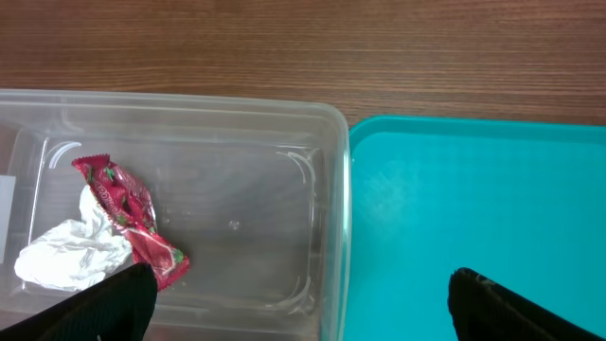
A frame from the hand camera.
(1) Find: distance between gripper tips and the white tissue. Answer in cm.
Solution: 25.0 centimetres.
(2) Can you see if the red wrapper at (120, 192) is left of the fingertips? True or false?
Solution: True.
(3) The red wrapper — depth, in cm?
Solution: 27.0 centimetres.
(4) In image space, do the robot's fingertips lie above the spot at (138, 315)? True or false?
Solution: True.
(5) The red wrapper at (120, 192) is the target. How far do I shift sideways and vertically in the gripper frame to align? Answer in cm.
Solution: Left by 16.2 centimetres / down by 6.3 centimetres.
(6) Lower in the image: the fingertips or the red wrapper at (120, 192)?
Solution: The fingertips.
